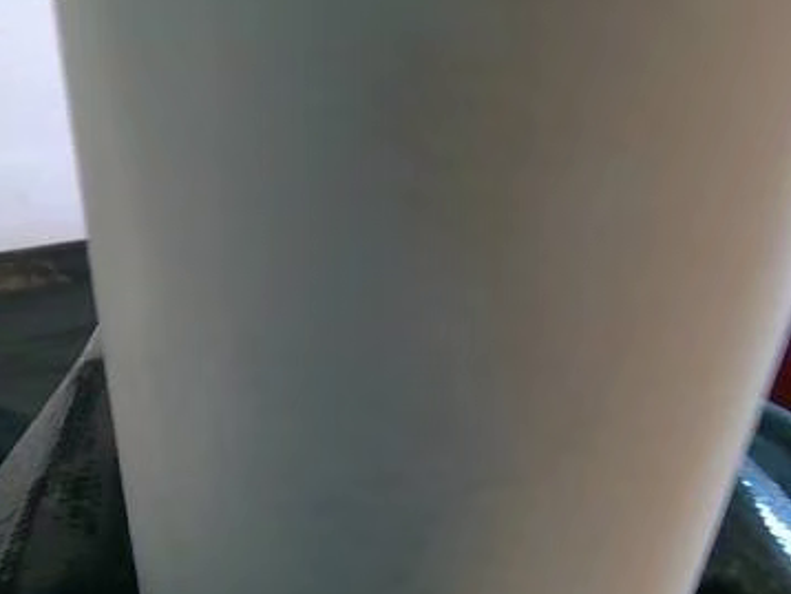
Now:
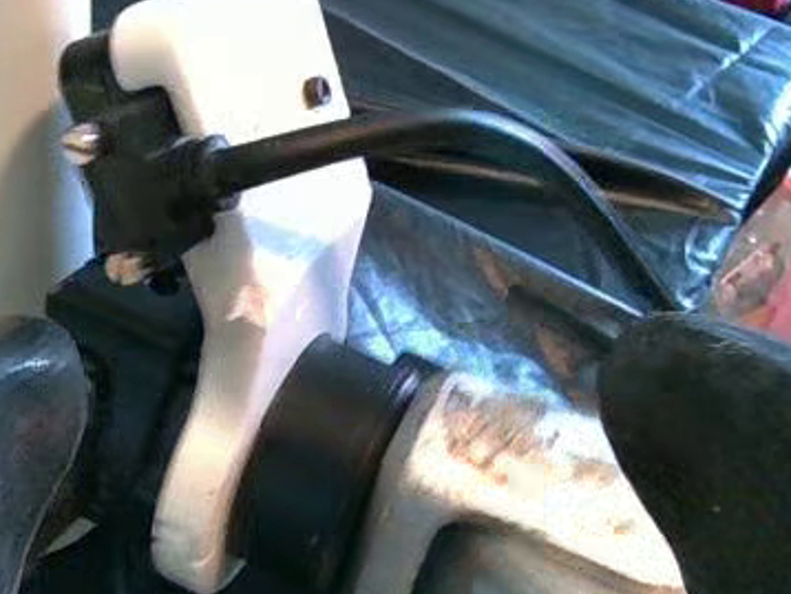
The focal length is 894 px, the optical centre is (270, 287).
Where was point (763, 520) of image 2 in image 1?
on the gripper
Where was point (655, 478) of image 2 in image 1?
on the gripper
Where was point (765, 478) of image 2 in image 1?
on the gripper
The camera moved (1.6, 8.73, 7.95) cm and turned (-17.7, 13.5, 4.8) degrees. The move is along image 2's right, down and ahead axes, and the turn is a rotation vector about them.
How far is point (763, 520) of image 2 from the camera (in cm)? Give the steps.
Same point in image 1: it moves with the camera, so can't triangulate
Estimated depth ≈ 7.3 cm
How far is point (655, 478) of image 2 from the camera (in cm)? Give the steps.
Same point in image 1: it moves with the camera, so can't triangulate
Estimated depth ≈ 9.0 cm
